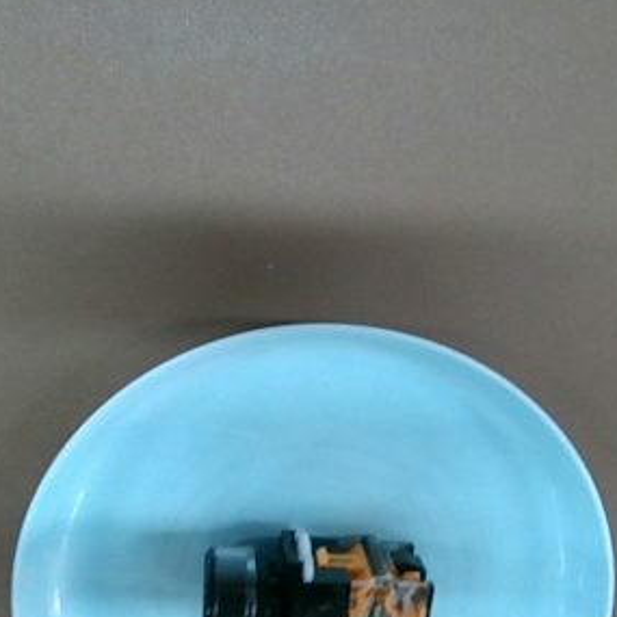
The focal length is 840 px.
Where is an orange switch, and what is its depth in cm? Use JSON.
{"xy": [314, 609], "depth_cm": 23.9}
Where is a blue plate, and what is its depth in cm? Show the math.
Position in the image: (148, 488)
Opposite edges: (11, 589), (613, 589)
Span in pixels = 613 - 11 = 602 px
True span ≈ 18.2 cm
Depth = focal length × true span / span in pixels = 840 × 18.2 / 602 = 25.4 cm
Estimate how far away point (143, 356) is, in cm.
24.6
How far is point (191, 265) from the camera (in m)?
0.24
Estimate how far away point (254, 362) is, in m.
0.24
